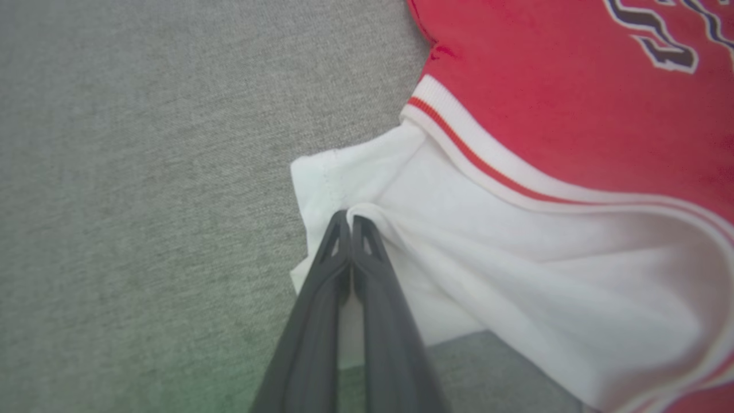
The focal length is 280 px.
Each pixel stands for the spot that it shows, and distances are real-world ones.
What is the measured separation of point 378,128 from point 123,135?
4.15 inches

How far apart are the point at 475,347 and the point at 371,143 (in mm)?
79

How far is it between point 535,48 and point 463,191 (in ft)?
0.240

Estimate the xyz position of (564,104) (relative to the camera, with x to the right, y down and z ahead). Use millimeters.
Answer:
(79, -37, 110)

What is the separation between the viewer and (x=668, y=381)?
8.0 cm

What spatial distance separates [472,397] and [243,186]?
0.105 m

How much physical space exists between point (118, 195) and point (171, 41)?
7.7 centimetres

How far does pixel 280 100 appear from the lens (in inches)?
4.49

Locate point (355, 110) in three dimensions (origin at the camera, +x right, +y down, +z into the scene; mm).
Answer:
(-4, -35, 111)

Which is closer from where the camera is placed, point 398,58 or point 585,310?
point 585,310

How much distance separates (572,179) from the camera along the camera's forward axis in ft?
0.333

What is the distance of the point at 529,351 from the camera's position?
91 mm

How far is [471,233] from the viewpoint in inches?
3.94

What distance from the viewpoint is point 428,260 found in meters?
0.096

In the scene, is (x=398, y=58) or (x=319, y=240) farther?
(x=398, y=58)

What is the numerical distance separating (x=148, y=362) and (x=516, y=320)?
0.403 feet

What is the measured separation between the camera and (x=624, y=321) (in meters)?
0.086

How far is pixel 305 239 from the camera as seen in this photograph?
0.098 m

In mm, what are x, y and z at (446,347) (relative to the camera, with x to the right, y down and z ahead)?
(26, 49, 90)

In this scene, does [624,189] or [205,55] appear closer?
[624,189]

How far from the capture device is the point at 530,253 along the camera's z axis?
3.85 inches
